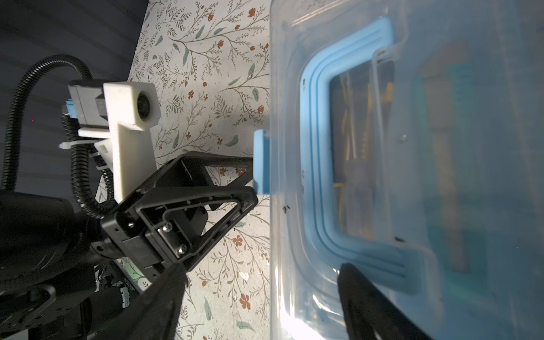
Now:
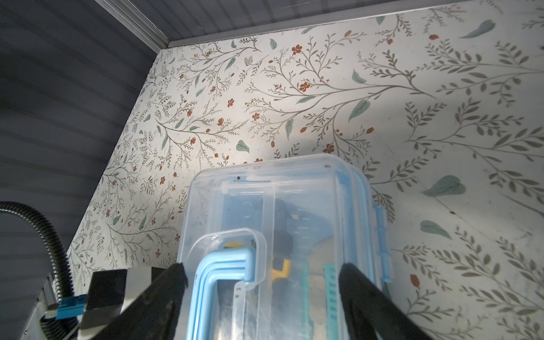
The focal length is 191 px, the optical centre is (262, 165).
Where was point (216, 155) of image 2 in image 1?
[252, 48]
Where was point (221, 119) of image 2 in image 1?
[252, 9]
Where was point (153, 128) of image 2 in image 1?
[169, 48]
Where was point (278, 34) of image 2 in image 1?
out of view
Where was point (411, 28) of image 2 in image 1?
out of view
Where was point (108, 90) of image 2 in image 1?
[109, 16]
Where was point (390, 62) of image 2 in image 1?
out of view
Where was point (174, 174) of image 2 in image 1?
[204, 84]
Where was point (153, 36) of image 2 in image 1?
out of view
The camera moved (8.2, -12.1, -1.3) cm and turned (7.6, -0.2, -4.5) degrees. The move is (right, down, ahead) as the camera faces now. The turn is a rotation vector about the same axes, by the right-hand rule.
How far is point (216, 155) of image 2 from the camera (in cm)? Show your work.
Match in image 1: (252, 48)
Lens distortion: small, but non-square pixels can throw off triangulation
Depth ≈ 35.0 cm
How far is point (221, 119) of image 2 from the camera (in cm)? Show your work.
Match in image 1: (252, 9)
Lens distortion: small, but non-square pixels can throw off triangulation
Depth ≈ 37.1 cm
